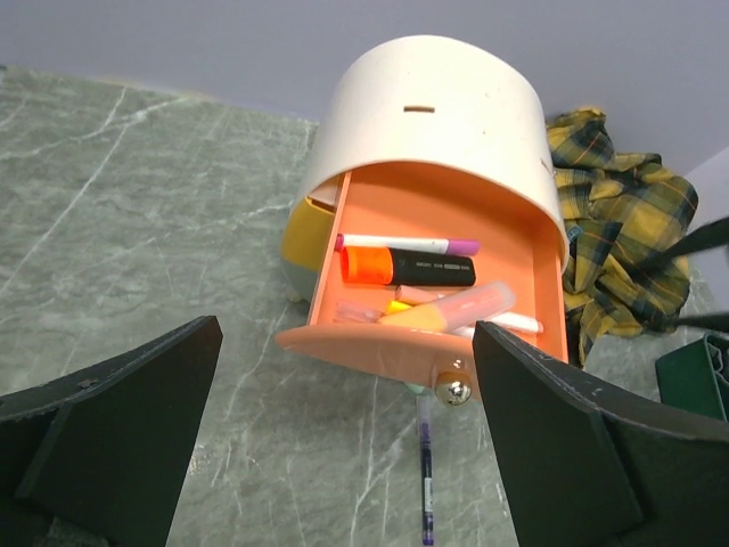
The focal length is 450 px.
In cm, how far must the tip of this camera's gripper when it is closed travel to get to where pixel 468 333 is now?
19.0

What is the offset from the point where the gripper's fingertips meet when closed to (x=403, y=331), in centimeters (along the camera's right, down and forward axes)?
(2.8, 1.2, 9.5)

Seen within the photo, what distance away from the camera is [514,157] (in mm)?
321

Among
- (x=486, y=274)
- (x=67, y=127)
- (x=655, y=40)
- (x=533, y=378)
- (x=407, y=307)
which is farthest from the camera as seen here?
(x=655, y=40)

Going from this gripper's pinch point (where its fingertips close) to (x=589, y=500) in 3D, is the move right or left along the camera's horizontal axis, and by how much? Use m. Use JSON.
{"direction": "right", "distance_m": 0.044}

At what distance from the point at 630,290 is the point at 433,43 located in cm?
48.5

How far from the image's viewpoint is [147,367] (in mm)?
101

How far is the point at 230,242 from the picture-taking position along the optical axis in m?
0.487

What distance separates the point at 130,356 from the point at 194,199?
1.385 feet

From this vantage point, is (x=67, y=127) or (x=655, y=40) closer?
(x=67, y=127)

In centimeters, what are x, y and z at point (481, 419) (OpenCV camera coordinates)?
(13.4, 16.2, 50.3)

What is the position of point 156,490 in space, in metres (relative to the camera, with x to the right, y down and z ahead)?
(-0.050, 0.052, 0.106)

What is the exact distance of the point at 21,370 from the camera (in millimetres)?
359

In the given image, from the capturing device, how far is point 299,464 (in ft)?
1.338

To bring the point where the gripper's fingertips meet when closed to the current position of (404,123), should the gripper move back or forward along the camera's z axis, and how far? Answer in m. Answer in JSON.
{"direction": "forward", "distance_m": 0.158}

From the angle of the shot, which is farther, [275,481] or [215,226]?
[215,226]

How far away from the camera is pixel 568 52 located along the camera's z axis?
60.6 centimetres

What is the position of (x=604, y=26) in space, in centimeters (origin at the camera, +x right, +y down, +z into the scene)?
(31.6, -32.7, 57.7)

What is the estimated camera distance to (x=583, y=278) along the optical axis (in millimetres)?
636

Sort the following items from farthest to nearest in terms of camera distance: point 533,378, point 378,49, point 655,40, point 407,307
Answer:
point 655,40 → point 378,49 → point 407,307 → point 533,378

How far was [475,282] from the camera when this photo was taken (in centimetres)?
34.8

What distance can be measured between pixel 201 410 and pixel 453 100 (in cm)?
28.4

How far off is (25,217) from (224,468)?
300 mm

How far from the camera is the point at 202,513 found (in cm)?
36.1

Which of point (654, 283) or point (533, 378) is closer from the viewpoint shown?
point (533, 378)

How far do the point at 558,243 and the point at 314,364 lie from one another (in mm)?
258

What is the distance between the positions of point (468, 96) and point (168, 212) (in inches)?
12.88
